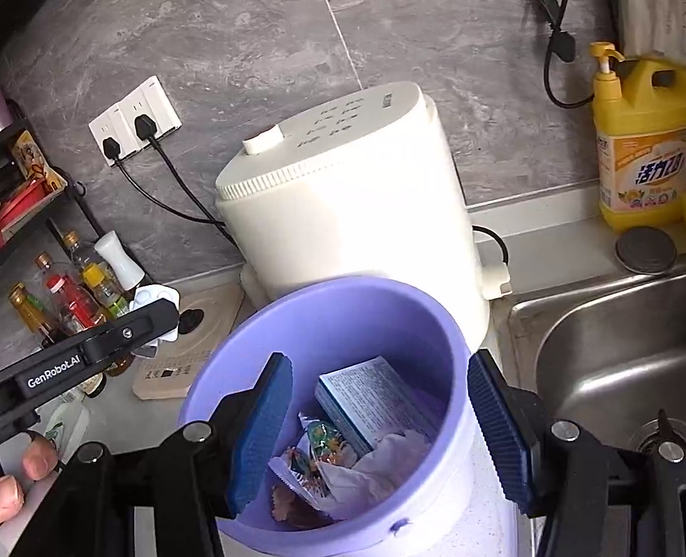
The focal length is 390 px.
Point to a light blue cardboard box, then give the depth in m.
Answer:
(371,402), 0.258 m

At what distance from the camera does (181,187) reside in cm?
55.4

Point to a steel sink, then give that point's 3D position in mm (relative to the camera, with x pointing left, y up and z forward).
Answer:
(685, 374), at (-450, -138, 350)

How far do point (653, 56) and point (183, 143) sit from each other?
2.005 ft

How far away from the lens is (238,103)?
0.453 meters

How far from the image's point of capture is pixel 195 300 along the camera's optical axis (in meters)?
0.653

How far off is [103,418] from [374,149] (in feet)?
2.043

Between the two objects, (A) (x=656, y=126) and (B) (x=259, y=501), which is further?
(A) (x=656, y=126)

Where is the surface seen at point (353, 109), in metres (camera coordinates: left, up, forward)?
(-0.007, 0.149, 0.320)

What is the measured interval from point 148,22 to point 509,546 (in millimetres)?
692

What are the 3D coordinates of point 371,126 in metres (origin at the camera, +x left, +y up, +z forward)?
(-0.019, 0.106, 0.253)

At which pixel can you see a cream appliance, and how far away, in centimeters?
(353, 211), 26.4 centimeters

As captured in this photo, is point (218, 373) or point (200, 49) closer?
point (218, 373)

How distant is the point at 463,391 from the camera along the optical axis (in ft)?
0.568

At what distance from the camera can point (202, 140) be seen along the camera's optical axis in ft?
1.626

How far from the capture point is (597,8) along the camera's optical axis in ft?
0.921

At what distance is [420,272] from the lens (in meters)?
0.293

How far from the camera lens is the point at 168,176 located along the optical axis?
0.544 meters

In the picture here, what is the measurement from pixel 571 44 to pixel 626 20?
7.6 centimetres

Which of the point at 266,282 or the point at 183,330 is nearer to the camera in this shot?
the point at 266,282
